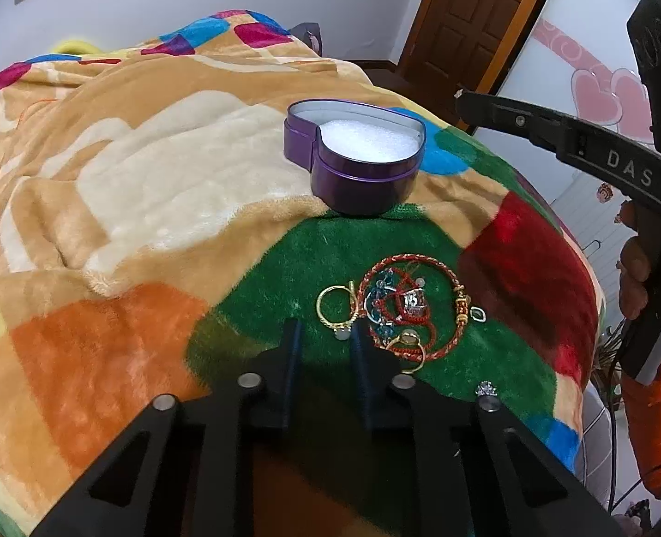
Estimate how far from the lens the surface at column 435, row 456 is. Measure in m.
0.051
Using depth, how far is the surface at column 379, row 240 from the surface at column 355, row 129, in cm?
9.5
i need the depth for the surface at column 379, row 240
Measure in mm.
155
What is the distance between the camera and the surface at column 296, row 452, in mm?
85
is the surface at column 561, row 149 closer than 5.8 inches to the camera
yes
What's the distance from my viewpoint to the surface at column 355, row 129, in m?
0.192
